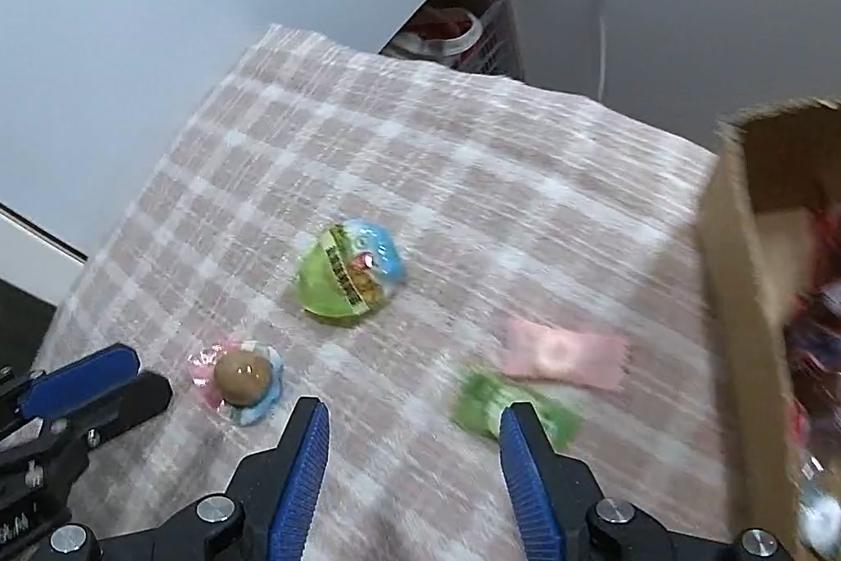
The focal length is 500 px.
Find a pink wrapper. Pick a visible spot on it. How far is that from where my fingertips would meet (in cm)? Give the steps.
Where the fingertips would meet: pixel (413, 424), depth ≈ 12.9 cm
Pink wrapper: pixel (553, 354), depth ≈ 18.9 cm
Forward = object depth - fingertip depth = 18.9 - 12.9 = 6.0 cm
Right of the fingertips ≈ 5.5 cm
Down from the fingertips ≈ -1.0 cm
Straight-line distance = √(forward² + right² + down²) = √(6.0² + 5.5² + (-1.0)²) = 8.2 cm
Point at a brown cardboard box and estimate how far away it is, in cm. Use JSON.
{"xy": [785, 159], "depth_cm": 15.3}
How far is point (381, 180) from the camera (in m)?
0.25
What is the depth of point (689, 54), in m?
0.55
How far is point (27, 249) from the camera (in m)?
0.27
